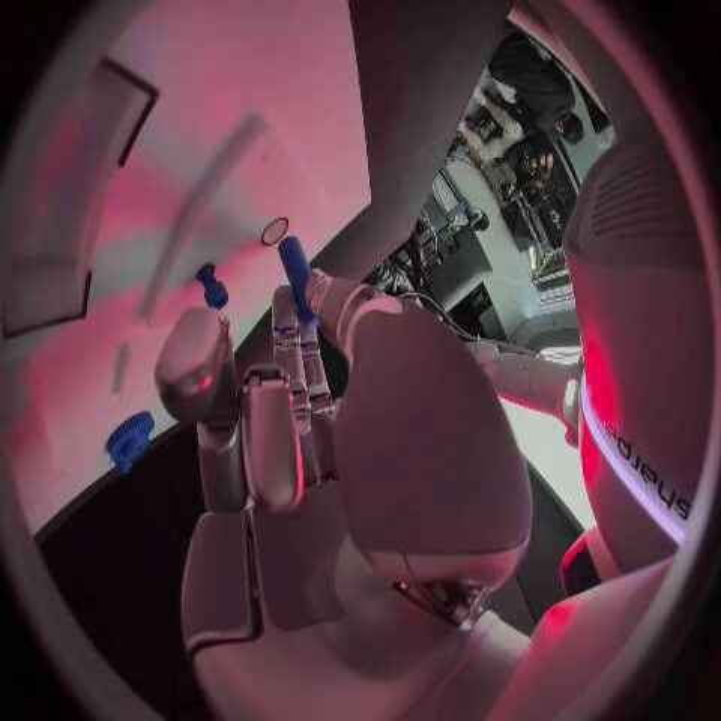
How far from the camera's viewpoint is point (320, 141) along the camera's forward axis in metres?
0.091

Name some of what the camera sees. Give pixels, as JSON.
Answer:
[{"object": "board", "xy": [256, 90]}, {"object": "blue peg", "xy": [296, 277]}]

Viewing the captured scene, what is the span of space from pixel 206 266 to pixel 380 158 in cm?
16.0

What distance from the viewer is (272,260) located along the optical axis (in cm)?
15.7

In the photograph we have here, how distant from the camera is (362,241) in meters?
0.318

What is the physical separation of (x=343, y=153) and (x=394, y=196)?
0.533ft

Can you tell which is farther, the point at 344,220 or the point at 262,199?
the point at 344,220

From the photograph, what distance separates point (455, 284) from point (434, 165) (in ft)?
4.259

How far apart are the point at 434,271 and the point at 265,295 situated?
4.786 feet

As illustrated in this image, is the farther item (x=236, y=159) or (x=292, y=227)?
(x=292, y=227)

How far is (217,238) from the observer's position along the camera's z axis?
88mm

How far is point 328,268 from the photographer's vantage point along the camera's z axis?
30.6 centimetres

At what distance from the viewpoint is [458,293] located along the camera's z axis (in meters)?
1.350

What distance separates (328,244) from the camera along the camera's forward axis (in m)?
0.231

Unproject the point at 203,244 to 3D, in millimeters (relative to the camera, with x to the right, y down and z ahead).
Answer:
(-80, -49, 82)

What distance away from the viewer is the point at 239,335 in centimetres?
23.2

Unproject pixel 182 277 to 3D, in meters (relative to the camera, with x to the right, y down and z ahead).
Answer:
(-0.096, -0.037, 0.085)
